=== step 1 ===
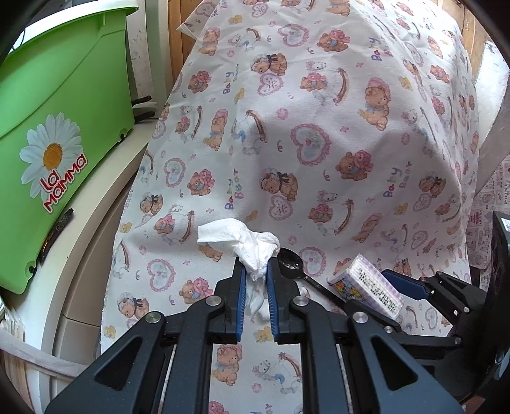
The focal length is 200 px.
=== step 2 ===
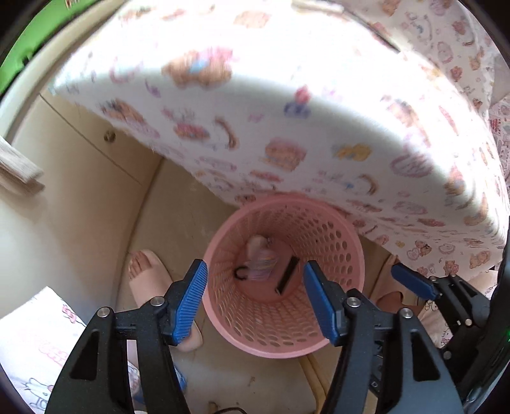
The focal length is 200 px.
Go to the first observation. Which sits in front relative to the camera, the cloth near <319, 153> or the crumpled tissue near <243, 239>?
The crumpled tissue.
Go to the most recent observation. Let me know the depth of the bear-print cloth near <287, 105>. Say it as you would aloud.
Seven centimetres.
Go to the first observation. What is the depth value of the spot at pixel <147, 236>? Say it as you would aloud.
Nineteen centimetres.
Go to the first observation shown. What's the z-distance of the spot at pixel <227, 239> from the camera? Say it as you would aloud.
Eleven centimetres.
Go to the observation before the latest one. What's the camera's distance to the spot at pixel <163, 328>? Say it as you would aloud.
Six centimetres.
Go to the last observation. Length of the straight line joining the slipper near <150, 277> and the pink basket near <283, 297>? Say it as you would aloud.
Thirty-one centimetres.
